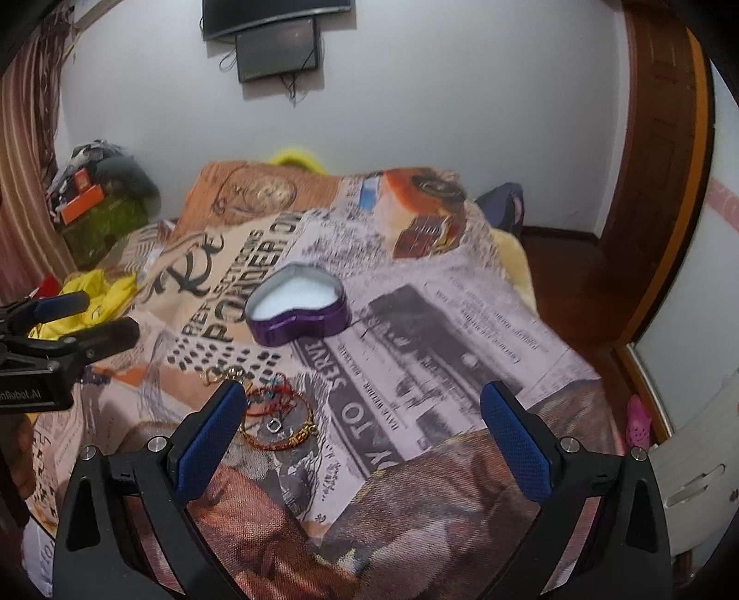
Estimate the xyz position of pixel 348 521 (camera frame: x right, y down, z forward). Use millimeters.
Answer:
(-6, 121, 126)

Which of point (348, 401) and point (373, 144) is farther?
point (373, 144)

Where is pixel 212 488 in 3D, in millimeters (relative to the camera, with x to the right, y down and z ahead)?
(-100, 123, 143)

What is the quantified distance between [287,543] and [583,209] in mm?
2232

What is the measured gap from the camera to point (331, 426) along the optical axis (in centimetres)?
18.9

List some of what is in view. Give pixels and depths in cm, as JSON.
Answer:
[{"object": "bed", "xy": [462, 333], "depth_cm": 25.0}, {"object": "heart-shaped tin", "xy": [296, 305], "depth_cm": 27.4}]

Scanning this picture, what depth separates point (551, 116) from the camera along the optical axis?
1.073m

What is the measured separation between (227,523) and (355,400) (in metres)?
0.128

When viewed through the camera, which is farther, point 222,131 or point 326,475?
point 222,131

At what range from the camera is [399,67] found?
1.005m

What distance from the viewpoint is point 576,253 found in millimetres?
1489

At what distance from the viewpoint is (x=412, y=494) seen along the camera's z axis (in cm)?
13.8

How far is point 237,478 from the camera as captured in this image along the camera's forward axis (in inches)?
5.99

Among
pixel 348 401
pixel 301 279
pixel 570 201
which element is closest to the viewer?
pixel 348 401

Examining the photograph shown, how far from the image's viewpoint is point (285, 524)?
0.413ft

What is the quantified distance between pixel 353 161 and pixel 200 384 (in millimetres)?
1396

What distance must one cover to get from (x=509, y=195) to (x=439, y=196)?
836mm

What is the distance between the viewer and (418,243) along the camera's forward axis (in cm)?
42.8
